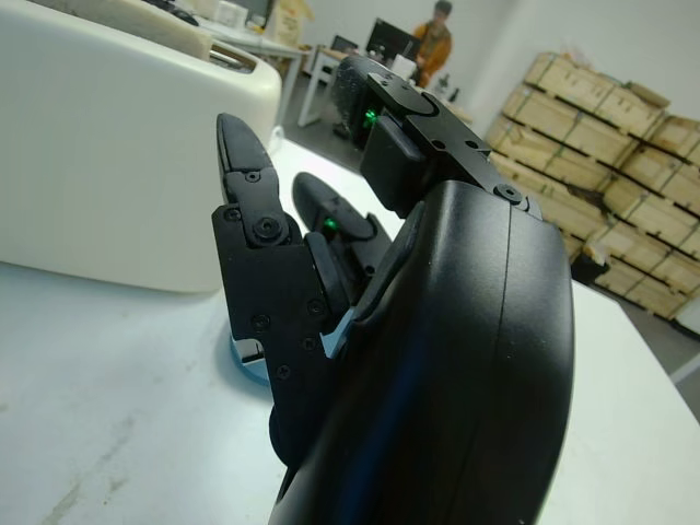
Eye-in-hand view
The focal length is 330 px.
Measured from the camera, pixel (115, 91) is 16.2 cm away.
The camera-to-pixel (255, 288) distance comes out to 7.6 cm.
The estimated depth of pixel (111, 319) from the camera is 21.9 cm.
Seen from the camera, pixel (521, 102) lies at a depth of 290.8 cm.
